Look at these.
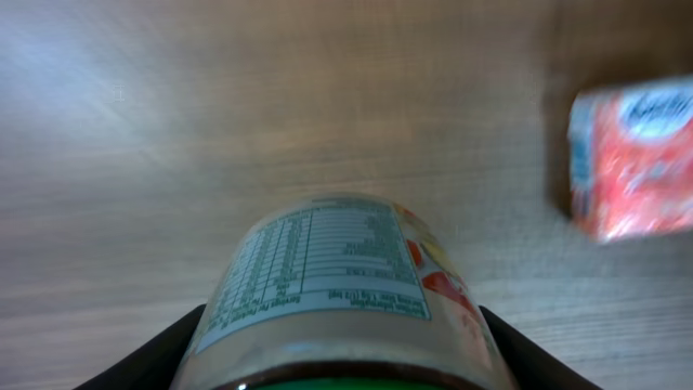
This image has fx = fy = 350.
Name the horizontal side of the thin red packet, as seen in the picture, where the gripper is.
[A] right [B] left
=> [B] left
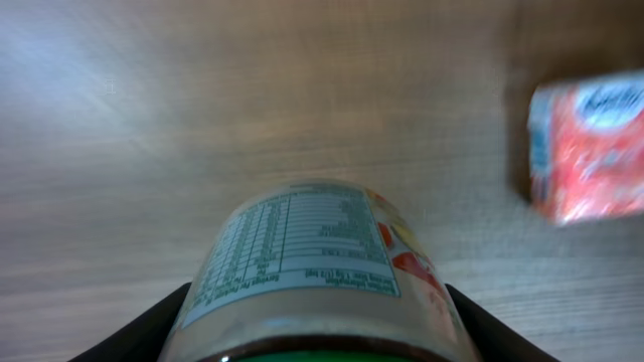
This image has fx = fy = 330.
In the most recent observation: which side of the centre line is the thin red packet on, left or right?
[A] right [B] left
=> [A] right
